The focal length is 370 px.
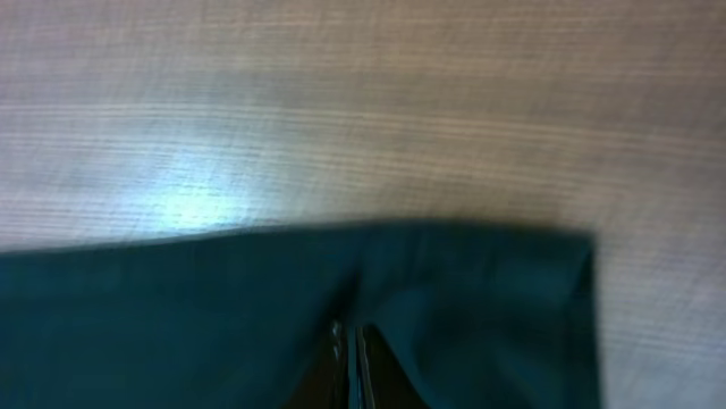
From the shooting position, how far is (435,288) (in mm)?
123

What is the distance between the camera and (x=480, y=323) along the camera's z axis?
0.119 metres

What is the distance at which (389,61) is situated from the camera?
0.127 meters

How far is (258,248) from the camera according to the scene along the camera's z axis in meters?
0.135

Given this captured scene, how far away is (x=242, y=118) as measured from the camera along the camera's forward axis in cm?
13.9

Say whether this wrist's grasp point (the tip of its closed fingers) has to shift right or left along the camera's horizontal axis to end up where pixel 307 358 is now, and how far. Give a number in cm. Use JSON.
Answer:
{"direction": "left", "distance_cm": 1.9}

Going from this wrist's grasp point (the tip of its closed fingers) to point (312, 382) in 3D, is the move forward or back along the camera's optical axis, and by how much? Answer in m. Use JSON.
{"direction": "back", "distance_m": 0.032}

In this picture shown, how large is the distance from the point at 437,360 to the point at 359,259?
0.042 meters

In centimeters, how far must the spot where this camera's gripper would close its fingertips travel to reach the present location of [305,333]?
4.6

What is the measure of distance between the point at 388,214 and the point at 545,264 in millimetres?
51

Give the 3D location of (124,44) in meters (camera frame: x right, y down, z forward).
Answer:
(-0.099, -0.067, 0.154)

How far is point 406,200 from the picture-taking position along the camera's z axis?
0.403ft

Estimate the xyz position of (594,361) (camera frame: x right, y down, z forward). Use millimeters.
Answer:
(70, 47, 108)

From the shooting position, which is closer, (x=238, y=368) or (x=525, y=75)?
(x=525, y=75)

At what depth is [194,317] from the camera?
14.4 cm

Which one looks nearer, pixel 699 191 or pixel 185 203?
pixel 699 191

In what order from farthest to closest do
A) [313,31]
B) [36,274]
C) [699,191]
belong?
[36,274] > [313,31] > [699,191]

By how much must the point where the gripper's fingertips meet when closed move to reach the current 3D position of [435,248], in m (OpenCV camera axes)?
(0.025, -0.020, 0.028)

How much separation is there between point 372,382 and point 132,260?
127mm

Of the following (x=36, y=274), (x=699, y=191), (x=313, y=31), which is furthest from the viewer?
(x=36, y=274)

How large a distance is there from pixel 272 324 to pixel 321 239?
38 millimetres

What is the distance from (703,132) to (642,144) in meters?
0.016

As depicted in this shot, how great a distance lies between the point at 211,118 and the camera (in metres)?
0.142

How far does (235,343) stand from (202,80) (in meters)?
0.103

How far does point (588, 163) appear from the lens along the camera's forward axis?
4.38 inches

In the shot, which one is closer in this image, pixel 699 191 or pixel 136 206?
pixel 699 191

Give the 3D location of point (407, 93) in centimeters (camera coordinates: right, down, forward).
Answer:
(1.6, -3.7, 12.5)
